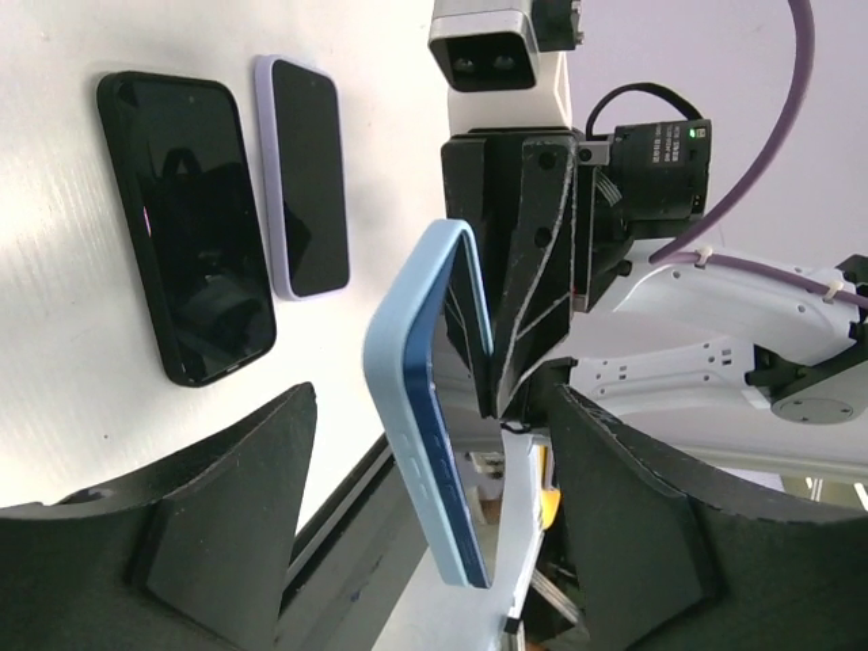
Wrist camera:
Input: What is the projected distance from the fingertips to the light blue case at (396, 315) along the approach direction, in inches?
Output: Approx. 0.4 in.
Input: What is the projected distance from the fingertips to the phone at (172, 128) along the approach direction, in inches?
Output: Approx. 6.0 in.
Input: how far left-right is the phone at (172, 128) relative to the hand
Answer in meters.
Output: Probably 0.124 m to the left.
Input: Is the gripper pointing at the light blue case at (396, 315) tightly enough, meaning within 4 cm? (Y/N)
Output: Y
